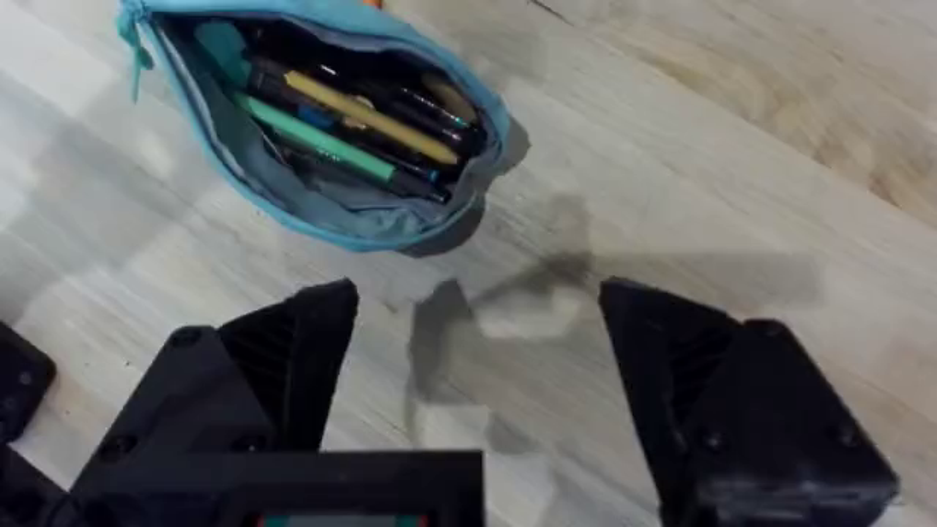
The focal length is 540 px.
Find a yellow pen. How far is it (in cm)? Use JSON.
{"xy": [366, 119], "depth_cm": 31.2}
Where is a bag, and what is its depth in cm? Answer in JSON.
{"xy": [344, 220], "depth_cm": 27.5}
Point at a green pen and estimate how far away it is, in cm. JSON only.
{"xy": [316, 142], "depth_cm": 31.2}
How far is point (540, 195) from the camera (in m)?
0.330
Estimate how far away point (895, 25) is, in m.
0.303
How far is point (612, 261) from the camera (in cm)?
32.4
